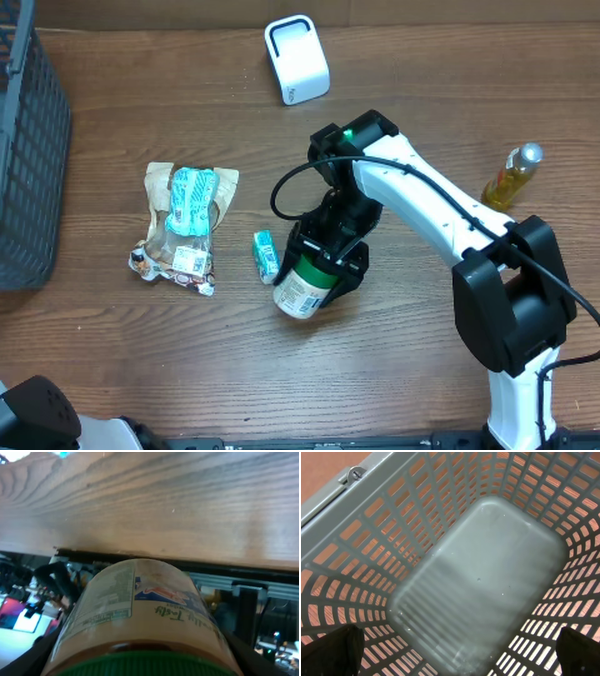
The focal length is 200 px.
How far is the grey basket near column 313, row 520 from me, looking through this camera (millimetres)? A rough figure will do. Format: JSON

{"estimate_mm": 159}

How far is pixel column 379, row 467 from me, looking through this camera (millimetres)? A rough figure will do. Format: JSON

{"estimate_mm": 173}

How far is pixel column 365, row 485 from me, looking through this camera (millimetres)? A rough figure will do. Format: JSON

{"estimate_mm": 173}

